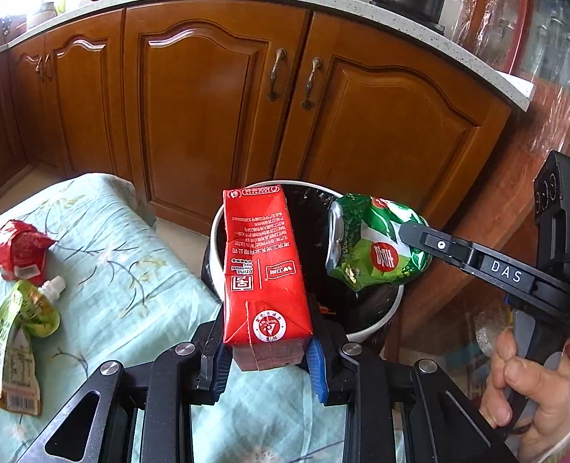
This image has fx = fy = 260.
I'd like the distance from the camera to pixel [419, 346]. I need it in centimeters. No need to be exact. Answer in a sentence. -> Pixel [419, 346] sits about 63 centimetres away.
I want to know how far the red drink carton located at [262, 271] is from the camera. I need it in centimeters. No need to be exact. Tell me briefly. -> 10 centimetres.
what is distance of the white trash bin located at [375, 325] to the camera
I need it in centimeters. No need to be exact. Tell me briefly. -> Around 19 centimetres.
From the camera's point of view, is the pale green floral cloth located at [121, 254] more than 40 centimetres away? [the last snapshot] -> no
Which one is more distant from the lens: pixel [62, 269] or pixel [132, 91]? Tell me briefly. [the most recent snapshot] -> Looks like pixel [132, 91].
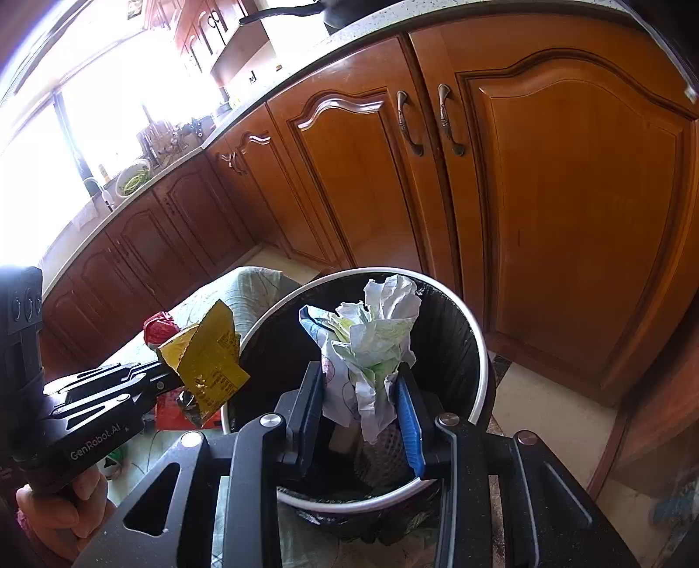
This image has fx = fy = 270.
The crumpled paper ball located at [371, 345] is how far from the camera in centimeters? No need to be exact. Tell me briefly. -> Roughly 11 centimetres.
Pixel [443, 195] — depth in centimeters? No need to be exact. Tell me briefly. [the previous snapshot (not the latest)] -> Estimated at 51 centimetres.
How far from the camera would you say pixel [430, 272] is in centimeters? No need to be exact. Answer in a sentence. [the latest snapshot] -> The depth is 58 centimetres.
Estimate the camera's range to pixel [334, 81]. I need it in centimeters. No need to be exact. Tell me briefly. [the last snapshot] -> 36 centimetres from the camera.
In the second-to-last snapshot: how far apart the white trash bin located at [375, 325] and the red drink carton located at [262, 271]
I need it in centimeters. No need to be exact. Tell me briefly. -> 14 centimetres
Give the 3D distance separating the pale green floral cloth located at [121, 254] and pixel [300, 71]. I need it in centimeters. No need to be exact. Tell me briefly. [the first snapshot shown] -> Somewhere around 43 centimetres.
